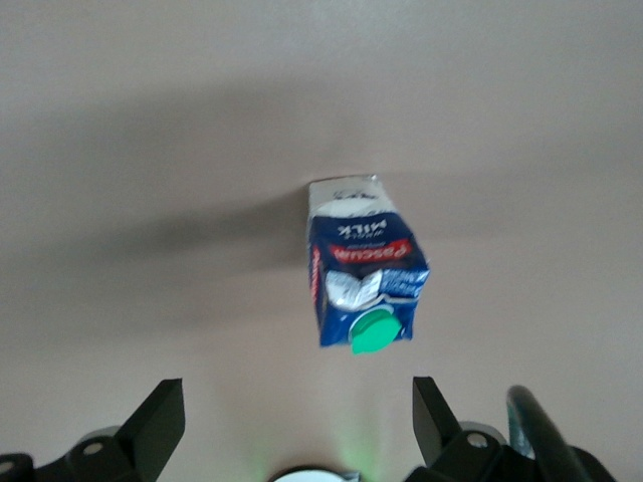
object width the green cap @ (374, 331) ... 32 mm.
